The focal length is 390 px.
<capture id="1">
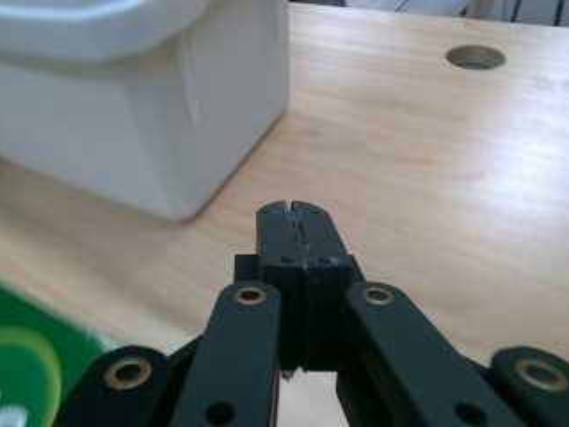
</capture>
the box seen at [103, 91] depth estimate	7 inches
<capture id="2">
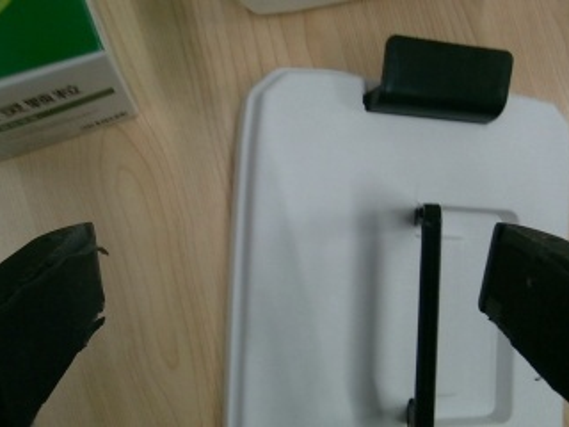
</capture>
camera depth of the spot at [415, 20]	9 inches
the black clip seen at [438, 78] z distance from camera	7 inches
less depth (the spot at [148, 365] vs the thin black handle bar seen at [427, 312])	the thin black handle bar seen at [427, 312]
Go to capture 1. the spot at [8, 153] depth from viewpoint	11 inches
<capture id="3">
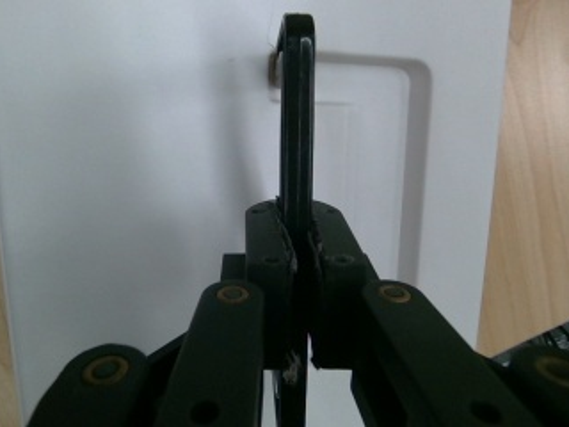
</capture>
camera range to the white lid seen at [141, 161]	7 inches
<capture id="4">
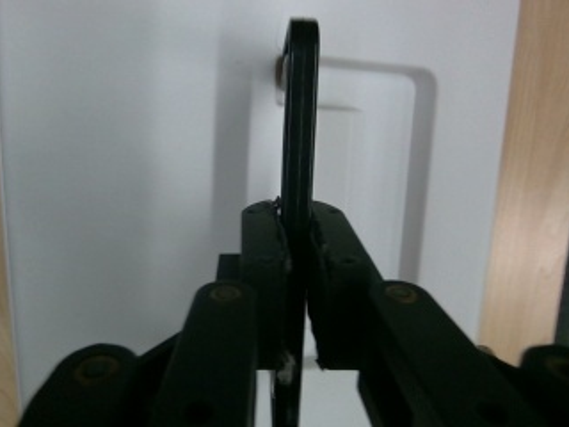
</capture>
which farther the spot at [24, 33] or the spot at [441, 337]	the spot at [24, 33]
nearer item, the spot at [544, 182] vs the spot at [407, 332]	the spot at [407, 332]
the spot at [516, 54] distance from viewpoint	13 inches
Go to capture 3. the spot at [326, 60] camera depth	7 inches
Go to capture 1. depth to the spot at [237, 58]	9 inches
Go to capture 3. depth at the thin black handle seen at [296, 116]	4 inches
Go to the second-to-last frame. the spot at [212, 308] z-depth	3 inches
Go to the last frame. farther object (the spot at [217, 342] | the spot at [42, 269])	the spot at [42, 269]
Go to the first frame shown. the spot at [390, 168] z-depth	11 inches
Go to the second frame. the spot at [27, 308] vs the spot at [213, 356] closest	the spot at [27, 308]
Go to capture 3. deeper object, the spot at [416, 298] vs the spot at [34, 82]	the spot at [34, 82]
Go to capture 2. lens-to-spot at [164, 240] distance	7 inches
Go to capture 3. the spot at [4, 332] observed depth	6 inches
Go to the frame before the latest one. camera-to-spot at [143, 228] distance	7 inches
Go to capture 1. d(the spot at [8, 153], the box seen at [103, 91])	7 inches
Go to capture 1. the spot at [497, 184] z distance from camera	10 inches
